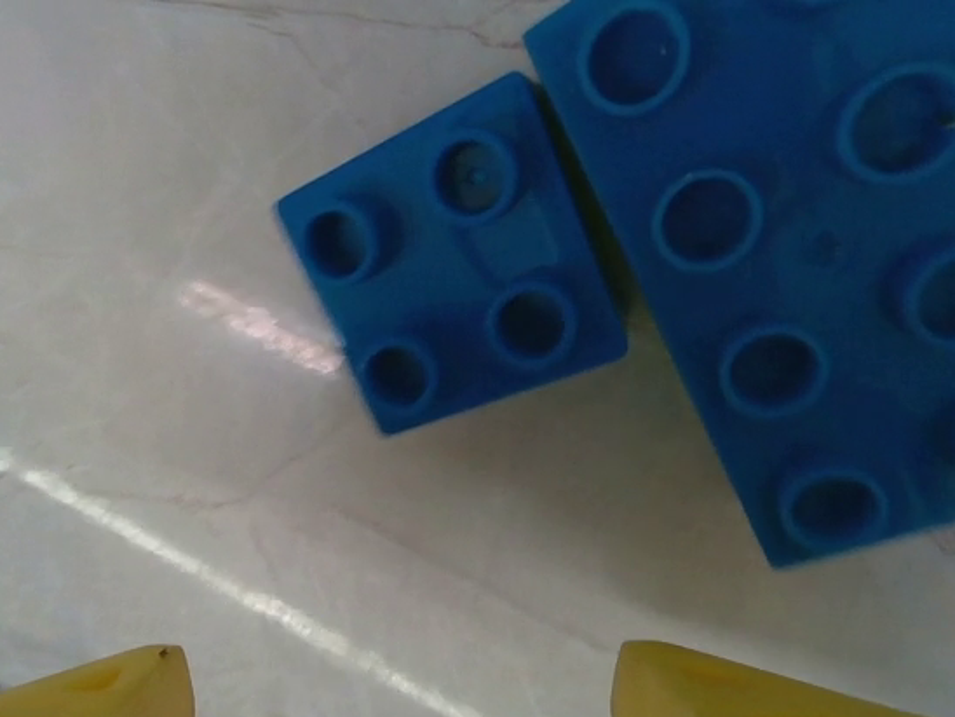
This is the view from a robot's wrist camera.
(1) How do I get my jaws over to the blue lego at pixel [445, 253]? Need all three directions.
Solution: 0.5 cm to the right, 5.6 cm up, 0.6 cm forward
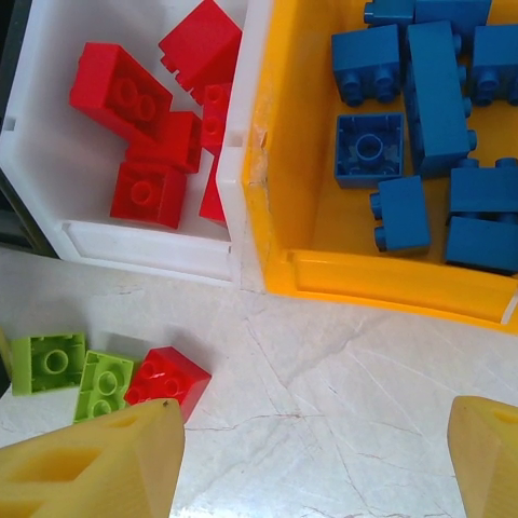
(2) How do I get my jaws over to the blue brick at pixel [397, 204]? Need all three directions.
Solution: 3.7 cm to the right, 1.3 cm up, 10.9 cm forward
